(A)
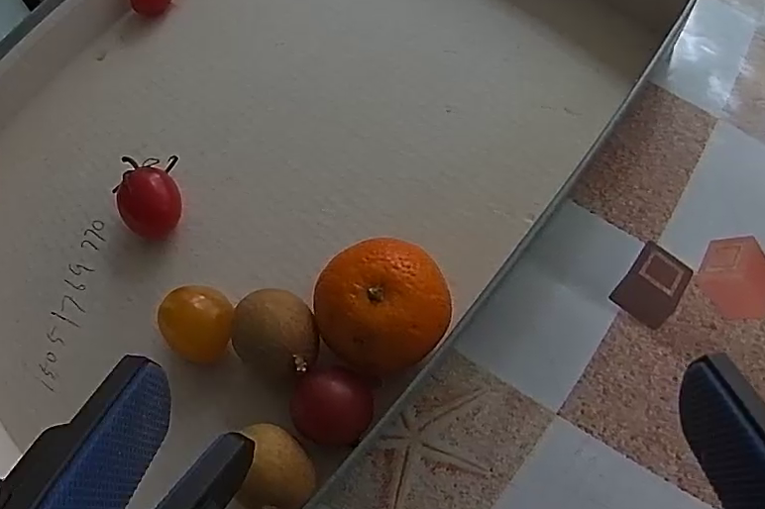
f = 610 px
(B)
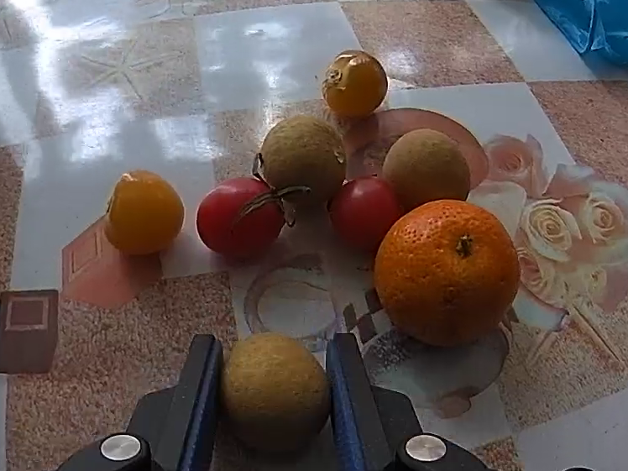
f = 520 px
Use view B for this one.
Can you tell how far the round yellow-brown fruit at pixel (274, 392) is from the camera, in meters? I'd estimate 0.102 metres.
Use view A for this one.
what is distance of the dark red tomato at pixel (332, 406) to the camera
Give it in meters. Depth: 0.152 metres.
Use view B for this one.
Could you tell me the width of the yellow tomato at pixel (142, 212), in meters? That'd be about 0.021 metres.
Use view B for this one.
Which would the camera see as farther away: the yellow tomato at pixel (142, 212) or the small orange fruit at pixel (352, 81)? That would be the small orange fruit.
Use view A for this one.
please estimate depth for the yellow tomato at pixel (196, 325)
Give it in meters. That's 0.162 metres.
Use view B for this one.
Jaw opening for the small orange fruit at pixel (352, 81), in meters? 0.023 metres, roughly.
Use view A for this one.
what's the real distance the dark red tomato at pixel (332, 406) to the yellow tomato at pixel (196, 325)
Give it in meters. Roughly 0.046 metres in a straight line.
